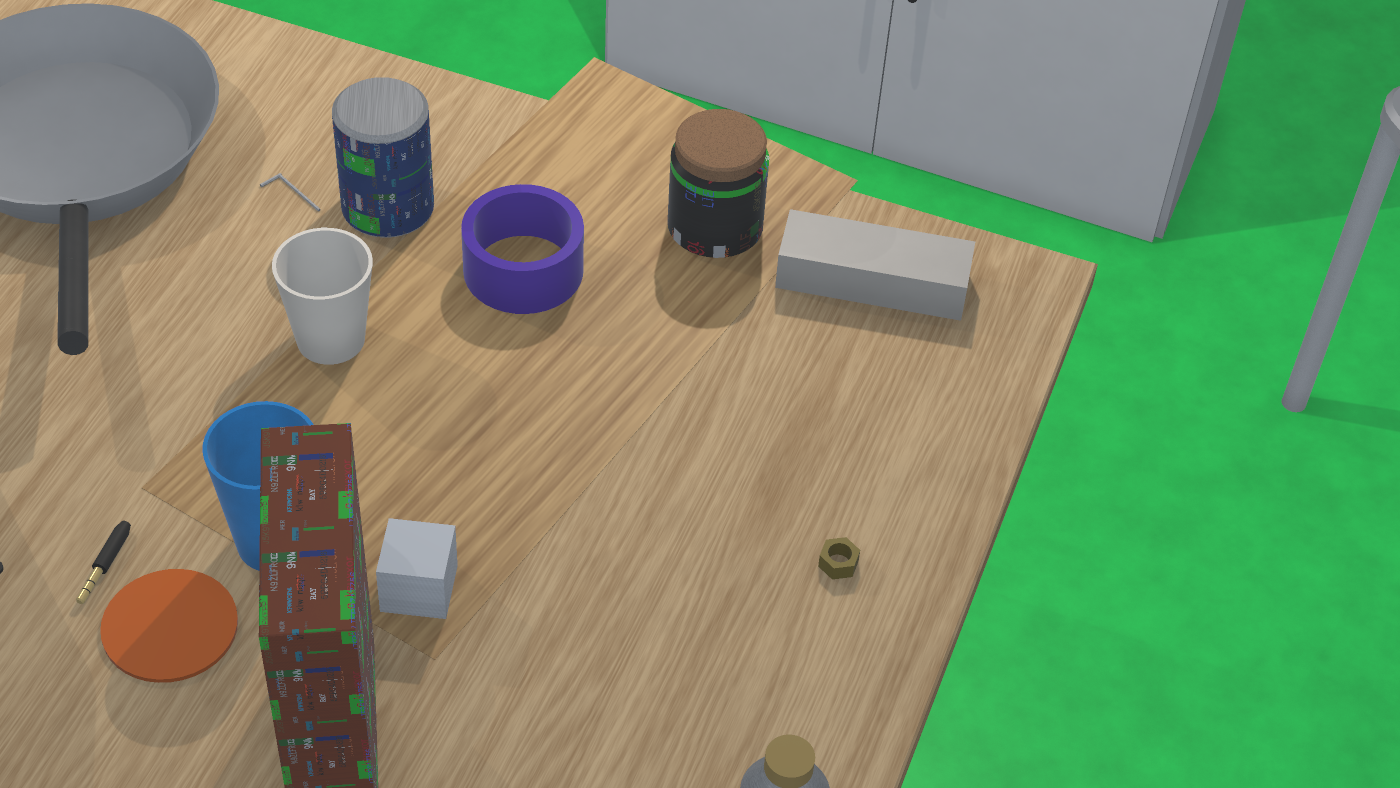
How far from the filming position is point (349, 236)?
5.662ft

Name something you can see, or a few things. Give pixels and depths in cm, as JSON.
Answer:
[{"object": "cup", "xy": [319, 276], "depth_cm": 175.5}]

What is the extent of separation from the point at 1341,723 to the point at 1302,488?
0.309m

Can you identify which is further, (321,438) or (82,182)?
(82,182)

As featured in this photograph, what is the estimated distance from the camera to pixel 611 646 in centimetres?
159.6

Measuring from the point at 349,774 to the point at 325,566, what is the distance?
0.159 m

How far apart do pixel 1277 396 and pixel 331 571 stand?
1602mm

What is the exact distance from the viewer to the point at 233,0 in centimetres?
304.9

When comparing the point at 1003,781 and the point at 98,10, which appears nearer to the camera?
the point at 98,10

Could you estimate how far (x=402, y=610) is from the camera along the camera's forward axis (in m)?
1.602

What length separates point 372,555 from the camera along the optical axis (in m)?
1.637

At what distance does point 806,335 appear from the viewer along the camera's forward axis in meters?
1.794

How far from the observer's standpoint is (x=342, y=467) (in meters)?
1.389

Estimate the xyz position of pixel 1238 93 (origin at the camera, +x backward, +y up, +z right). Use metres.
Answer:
(-3.017, 0.391, 0.700)

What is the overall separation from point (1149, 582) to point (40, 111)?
125.6 cm

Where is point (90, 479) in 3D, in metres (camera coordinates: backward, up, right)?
(-1.671, -0.062, -0.439)

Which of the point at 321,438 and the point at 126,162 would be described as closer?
the point at 321,438

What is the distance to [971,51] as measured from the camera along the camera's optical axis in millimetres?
2728
